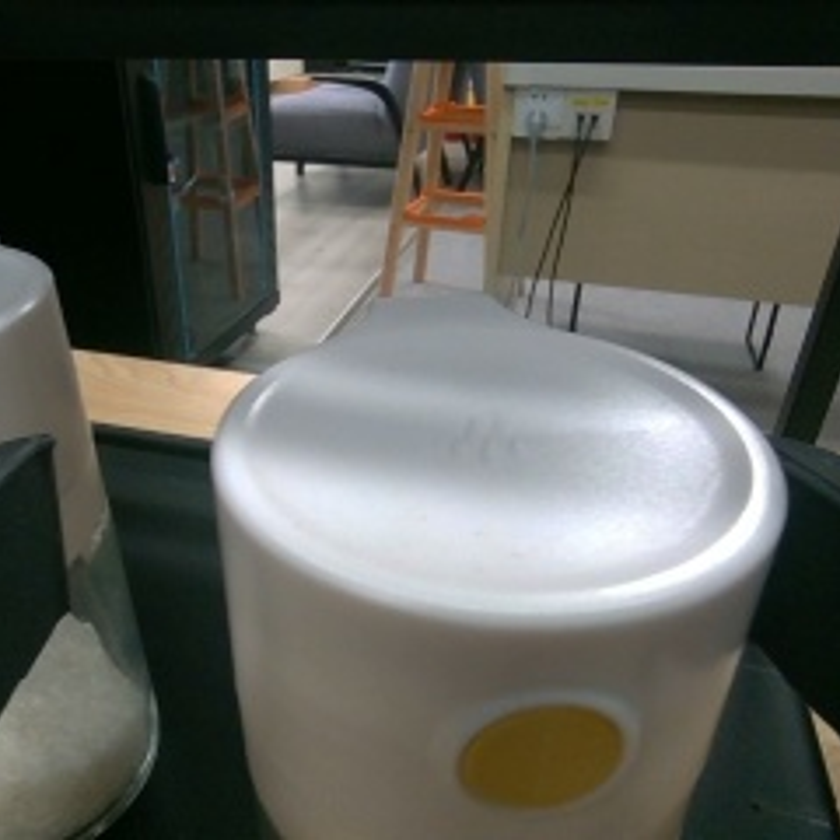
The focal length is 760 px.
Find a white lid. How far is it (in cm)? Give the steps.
Pixel: (470, 460)
Edge pixels: (252, 383), (755, 567)
Apparent size = √((755 − 252)² + (567 − 383)²) = 536 px
Actual size ≈ 5.6 cm
Depth = focal length × actual size ÷ apparent size = 760 × 5.6 ÷ 536 = 7.9 cm
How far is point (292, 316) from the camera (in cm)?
217.5
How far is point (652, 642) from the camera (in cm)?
6.2
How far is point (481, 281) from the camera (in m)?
2.34
